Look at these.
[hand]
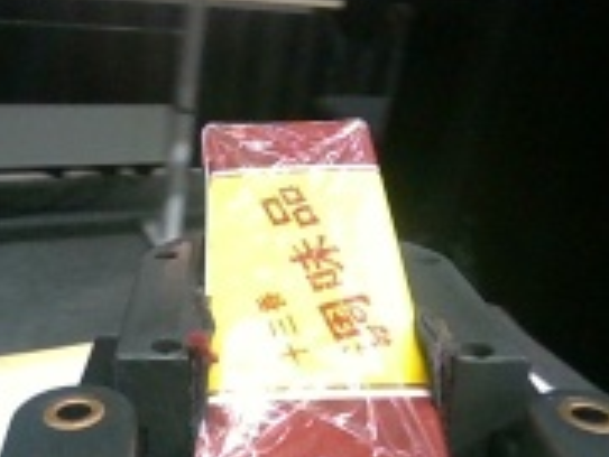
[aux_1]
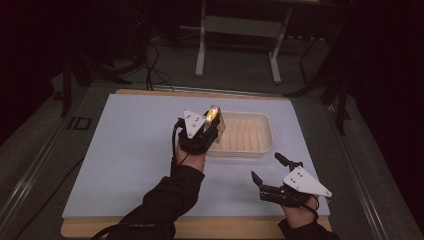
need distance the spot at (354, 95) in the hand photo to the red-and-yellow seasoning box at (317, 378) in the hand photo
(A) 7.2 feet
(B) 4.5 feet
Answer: A
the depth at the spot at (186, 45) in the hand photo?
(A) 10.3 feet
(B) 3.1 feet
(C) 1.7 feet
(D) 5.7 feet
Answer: D
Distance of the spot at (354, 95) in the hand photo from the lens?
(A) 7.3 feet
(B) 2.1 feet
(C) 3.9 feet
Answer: A
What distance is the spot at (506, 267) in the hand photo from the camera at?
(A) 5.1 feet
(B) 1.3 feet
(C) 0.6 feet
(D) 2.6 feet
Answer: A
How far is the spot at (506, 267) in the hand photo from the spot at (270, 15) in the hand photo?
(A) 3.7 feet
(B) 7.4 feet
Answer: A
